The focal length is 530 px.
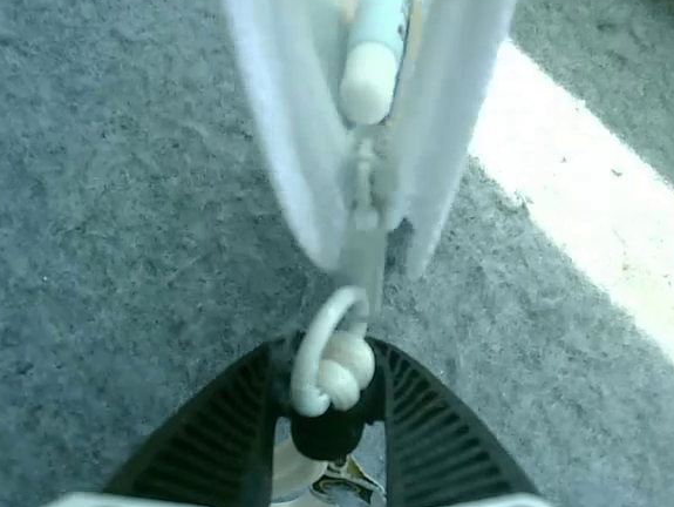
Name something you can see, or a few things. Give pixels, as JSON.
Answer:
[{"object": "knotted white zipper pull cord", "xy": [329, 371]}, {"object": "slider", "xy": [363, 242]}, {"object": "pouch", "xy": [277, 143]}]

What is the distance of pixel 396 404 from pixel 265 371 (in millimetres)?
29

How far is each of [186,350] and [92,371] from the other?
0.035 meters

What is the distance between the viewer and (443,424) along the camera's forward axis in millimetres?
95

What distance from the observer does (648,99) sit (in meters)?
0.286

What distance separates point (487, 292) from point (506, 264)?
0.70 inches

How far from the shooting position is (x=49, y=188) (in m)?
0.228

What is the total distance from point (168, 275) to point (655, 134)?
25.8cm

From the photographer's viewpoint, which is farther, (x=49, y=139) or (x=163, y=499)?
(x=49, y=139)

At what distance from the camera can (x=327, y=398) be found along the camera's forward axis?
0.111m

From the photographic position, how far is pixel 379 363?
0.119 m

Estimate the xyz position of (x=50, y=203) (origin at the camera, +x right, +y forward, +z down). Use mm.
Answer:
(-119, 226, -21)

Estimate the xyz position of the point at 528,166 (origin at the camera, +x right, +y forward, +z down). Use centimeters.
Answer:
(9.6, 26.2, -4.4)

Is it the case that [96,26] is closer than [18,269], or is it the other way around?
[18,269]

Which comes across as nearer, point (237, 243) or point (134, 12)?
point (237, 243)

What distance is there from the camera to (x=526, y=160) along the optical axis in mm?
263

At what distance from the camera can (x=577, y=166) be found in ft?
0.871

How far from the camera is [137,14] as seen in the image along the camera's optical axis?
0.853 feet
